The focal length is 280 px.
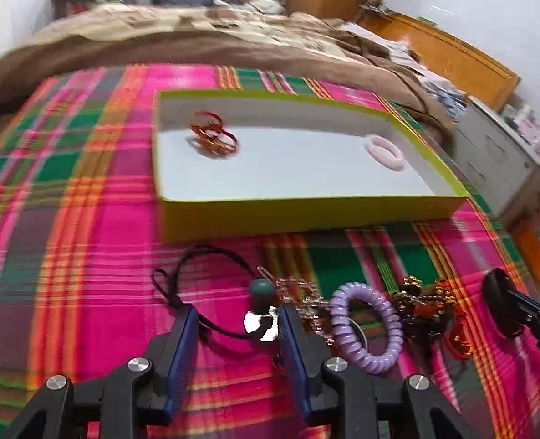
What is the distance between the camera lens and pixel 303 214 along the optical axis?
0.546 ft

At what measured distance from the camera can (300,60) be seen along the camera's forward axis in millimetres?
742

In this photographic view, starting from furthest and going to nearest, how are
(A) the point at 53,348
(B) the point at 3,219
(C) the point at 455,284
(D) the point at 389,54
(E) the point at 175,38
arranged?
(D) the point at 389,54
(E) the point at 175,38
(C) the point at 455,284
(B) the point at 3,219
(A) the point at 53,348

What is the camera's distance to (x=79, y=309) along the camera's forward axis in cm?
11.1

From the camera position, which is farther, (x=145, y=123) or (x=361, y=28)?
(x=361, y=28)

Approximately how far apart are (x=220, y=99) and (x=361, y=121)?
0.17 meters

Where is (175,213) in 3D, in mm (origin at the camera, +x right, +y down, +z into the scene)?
(-47, -3, 135)

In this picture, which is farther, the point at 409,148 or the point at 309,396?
the point at 409,148

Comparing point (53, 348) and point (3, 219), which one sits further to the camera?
point (3, 219)

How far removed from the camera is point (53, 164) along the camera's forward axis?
17.2 cm

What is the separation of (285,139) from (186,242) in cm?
15.1

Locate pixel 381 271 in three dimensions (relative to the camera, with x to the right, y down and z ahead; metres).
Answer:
(0.077, 0.035, 0.180)

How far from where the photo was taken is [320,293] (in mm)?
154

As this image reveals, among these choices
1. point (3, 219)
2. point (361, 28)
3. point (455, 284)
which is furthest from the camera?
point (361, 28)

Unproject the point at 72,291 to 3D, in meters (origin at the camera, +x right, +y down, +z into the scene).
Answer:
(-0.103, 0.036, 0.116)

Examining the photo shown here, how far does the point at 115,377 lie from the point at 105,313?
65 mm

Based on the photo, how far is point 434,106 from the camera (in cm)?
90.1

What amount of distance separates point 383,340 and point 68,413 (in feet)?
0.51

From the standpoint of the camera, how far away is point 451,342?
15.0 cm

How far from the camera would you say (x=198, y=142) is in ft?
0.74

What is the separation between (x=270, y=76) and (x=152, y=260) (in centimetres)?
35.5

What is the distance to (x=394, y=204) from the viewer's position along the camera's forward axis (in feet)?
0.63

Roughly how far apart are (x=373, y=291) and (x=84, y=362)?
6.31 inches
